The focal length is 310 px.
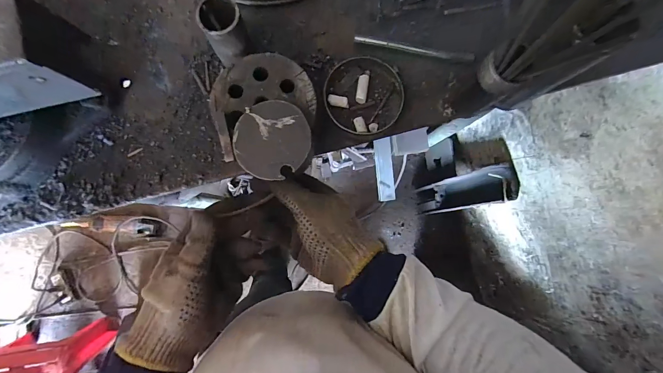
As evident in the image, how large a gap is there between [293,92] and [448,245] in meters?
1.171

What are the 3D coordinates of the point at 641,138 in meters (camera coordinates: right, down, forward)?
(0.493, -0.076, 0.500)

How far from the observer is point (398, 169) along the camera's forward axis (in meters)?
1.091

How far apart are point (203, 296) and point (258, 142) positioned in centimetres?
15.1

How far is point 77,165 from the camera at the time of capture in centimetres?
35.2

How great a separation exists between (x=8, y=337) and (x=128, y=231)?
0.588 m

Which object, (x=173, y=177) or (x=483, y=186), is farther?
(x=483, y=186)

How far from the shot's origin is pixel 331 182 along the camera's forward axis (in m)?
1.248

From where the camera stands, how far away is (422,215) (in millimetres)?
1232

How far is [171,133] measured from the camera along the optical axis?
1.187ft

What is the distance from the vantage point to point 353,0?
0.376 metres

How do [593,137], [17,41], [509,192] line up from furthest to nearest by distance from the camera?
[509,192] > [593,137] > [17,41]

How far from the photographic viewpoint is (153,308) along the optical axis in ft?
0.891

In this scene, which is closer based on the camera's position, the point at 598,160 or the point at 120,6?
the point at 120,6

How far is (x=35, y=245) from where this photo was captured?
1197 millimetres

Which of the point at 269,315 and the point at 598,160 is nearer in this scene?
the point at 269,315

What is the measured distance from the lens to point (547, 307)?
32.88 inches

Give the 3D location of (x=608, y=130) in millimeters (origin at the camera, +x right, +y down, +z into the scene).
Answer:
(485, -97, 551)

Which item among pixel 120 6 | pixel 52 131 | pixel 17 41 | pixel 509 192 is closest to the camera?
pixel 17 41

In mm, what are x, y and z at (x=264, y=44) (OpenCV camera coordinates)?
(-79, -168, 373)

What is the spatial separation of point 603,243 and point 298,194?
65.3 centimetres

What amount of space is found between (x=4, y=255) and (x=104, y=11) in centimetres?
137.3
